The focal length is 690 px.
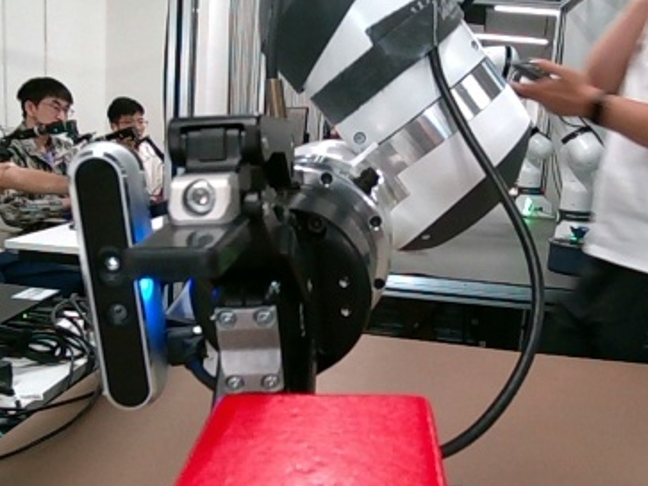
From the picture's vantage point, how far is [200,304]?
279mm

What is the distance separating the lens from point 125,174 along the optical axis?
0.29 m

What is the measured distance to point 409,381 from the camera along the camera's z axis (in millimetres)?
1111

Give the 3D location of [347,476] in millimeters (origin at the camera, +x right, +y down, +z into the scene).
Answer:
(4, 41, 121)

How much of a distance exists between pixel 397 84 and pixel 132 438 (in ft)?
2.13

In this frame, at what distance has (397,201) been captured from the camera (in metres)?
0.37

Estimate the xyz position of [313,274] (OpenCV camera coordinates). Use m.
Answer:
(-0.004, 0.014, 0.312)

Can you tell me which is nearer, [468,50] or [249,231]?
[249,231]

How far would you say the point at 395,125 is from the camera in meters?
0.36

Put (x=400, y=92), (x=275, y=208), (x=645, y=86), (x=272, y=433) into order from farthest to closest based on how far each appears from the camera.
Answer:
(x=645, y=86) → (x=400, y=92) → (x=275, y=208) → (x=272, y=433)

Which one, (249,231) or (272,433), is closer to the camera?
(272,433)

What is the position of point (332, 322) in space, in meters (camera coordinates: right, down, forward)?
(0.004, 0.037, 0.319)

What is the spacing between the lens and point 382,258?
13.59 inches

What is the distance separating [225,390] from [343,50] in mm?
180

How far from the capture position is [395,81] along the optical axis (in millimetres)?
352

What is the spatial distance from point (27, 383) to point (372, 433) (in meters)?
1.04

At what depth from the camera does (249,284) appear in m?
0.28

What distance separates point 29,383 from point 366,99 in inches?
34.90

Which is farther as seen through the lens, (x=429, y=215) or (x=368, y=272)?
(x=429, y=215)

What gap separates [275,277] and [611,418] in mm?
844

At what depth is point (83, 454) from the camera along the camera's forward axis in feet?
2.63

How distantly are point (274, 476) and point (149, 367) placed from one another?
0.18 meters

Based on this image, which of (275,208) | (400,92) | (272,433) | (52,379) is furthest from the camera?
(52,379)
